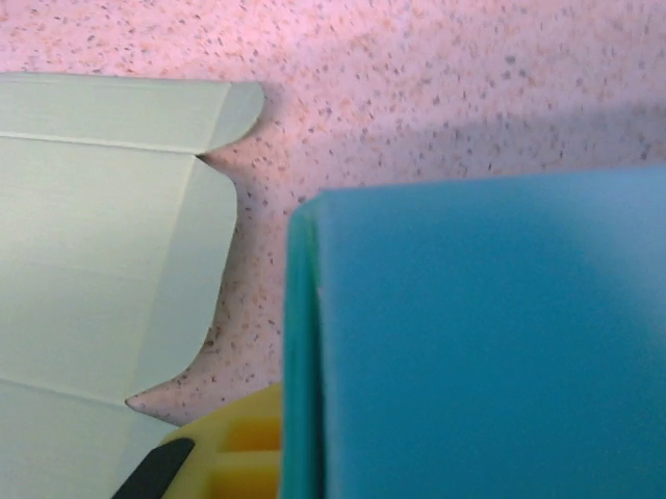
point [524, 130] range from camera:
16.3 cm.
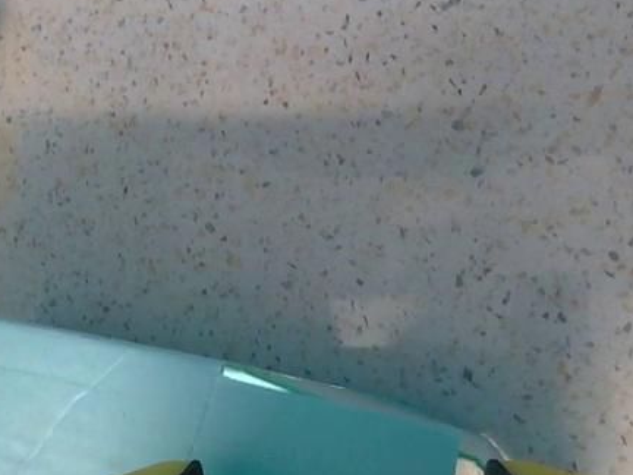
point [613, 54] range from camera:
18.2 cm.
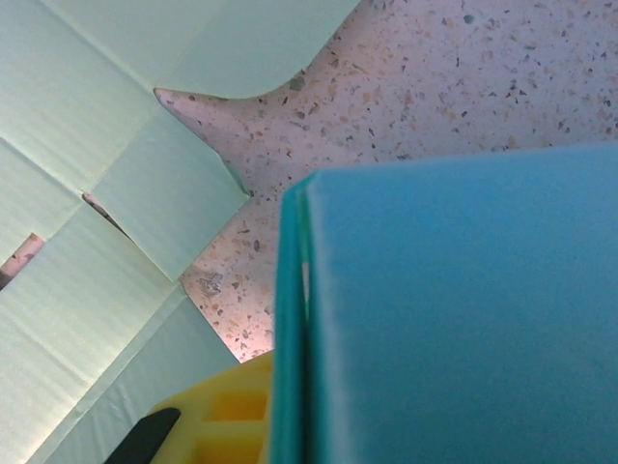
point [141, 101] range from camera:
11.8 cm.
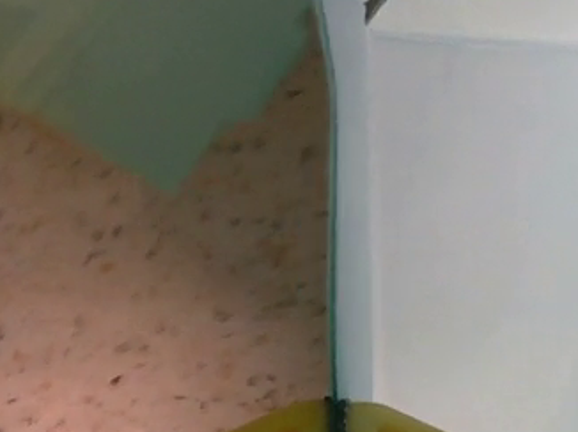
point [59, 294] range from camera:
14.5 cm.
